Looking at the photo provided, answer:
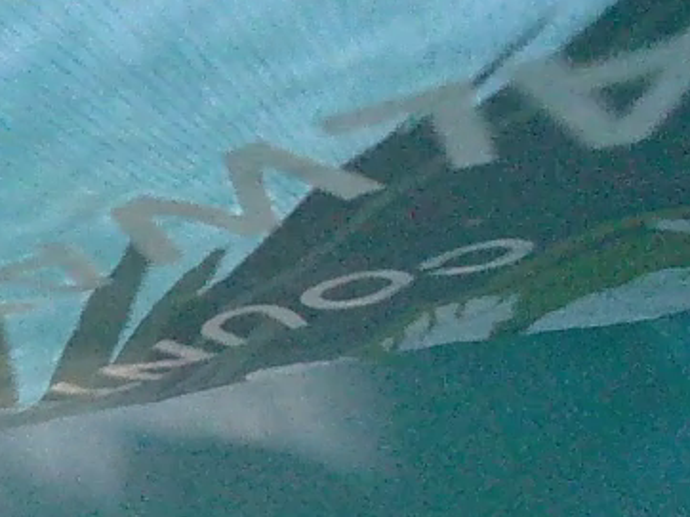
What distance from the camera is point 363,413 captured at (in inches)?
6.36

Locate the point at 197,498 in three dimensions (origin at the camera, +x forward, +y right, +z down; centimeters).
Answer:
(14.7, -3.0, 4.9)

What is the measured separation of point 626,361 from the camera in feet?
0.57

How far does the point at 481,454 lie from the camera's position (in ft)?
0.51

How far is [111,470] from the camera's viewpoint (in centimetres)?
15.0

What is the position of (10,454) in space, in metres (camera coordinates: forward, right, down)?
(0.150, -0.071, 0.042)

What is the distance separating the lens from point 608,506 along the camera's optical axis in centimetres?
15.1

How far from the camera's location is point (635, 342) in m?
0.18

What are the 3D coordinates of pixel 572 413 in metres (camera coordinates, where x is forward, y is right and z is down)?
(0.164, 0.049, 0.034)

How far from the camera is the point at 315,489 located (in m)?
0.15

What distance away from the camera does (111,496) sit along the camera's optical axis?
0.479ft

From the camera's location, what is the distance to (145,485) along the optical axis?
0.15 meters
